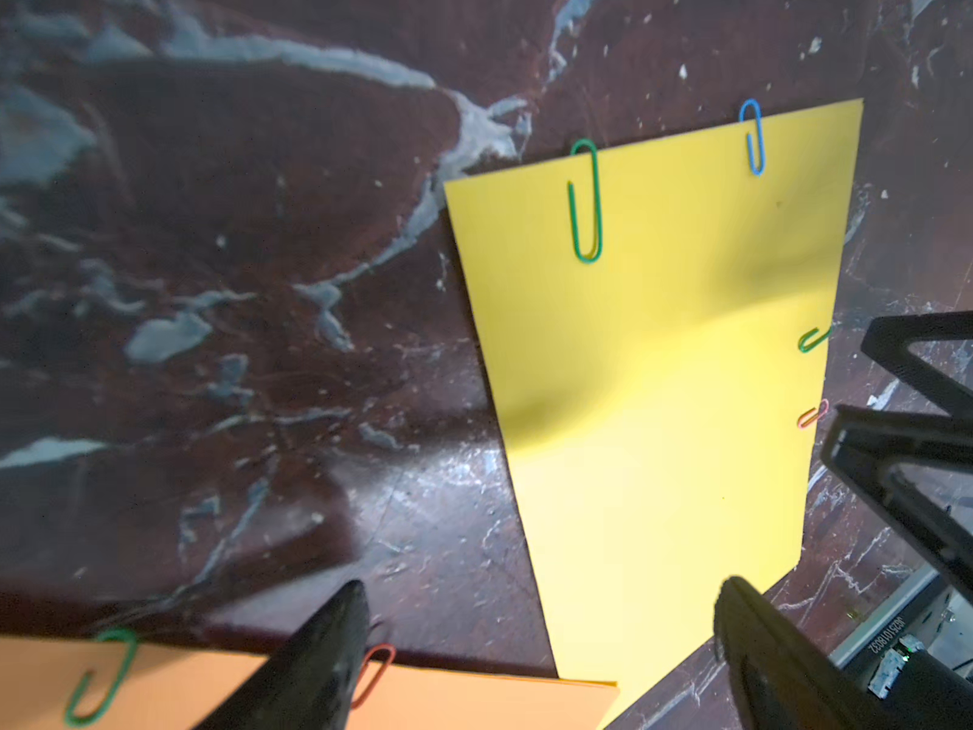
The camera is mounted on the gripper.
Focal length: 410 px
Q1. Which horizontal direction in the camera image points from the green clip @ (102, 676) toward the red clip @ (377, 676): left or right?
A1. right

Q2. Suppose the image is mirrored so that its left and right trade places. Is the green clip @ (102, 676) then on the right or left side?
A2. right

